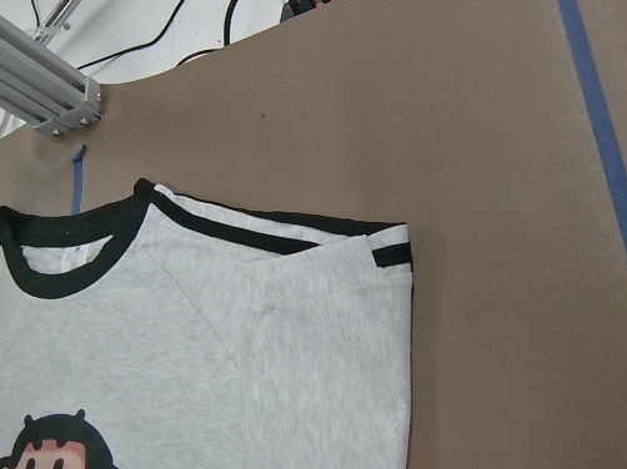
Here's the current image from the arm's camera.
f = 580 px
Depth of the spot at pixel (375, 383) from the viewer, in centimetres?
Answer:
32.0 centimetres.
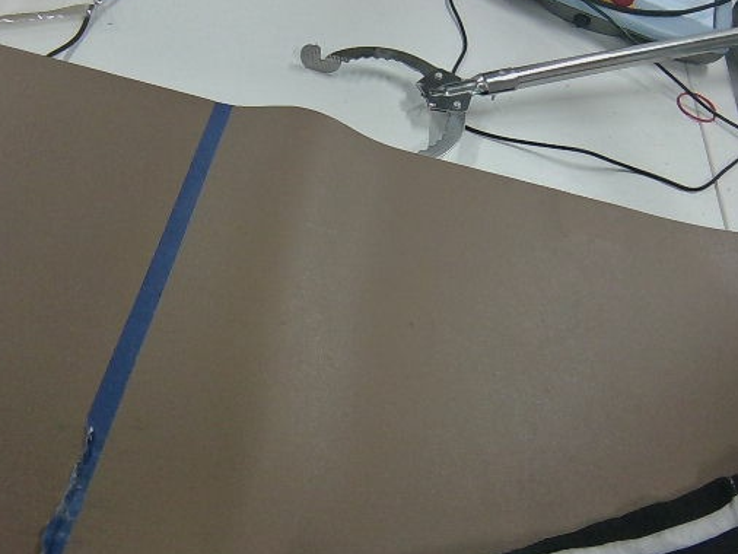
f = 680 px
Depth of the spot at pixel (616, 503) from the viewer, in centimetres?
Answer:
29.7 centimetres.
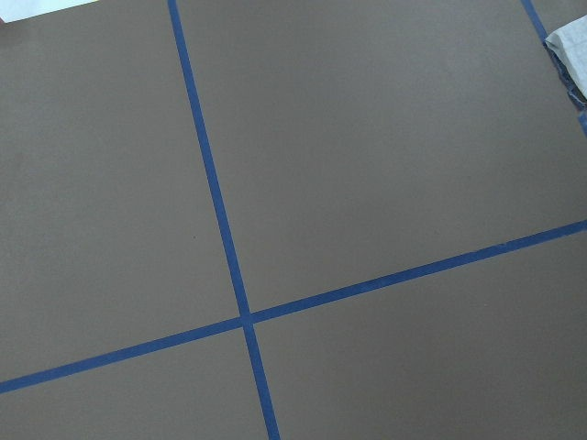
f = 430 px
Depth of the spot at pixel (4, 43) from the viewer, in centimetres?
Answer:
48.6 centimetres.
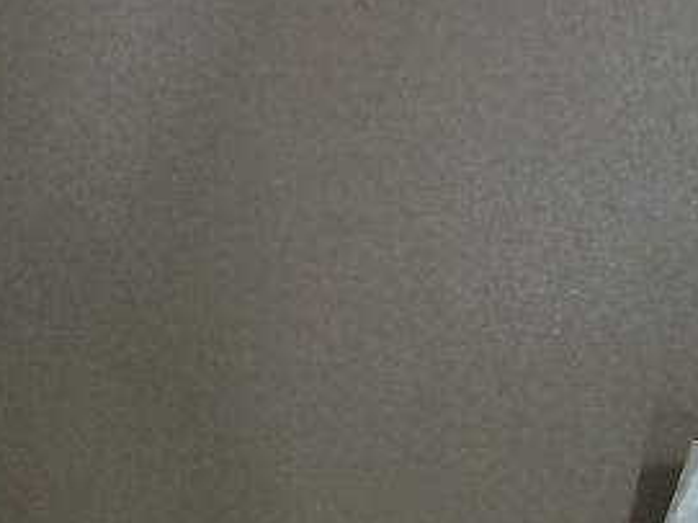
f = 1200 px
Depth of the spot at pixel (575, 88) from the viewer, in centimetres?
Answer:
27.7 centimetres.
